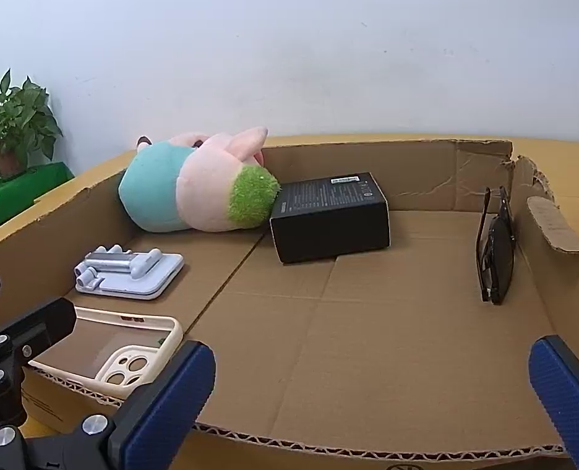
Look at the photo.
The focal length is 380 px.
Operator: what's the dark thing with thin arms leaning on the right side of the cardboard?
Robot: it's a pair of glasses with dark lenses.
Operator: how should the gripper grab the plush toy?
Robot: squeeze its soft body gently
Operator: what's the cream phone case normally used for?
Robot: it's used to protect a phone from scratches and drops.
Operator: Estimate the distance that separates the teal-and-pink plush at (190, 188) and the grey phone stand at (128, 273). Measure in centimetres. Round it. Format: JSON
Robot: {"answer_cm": 10}
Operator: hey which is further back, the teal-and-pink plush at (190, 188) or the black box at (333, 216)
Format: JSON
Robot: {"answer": "teal-and-pink plush"}
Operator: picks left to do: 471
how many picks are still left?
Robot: there are 471 picks left.
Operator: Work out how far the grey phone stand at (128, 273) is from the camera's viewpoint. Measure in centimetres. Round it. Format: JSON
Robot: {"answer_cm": 32}
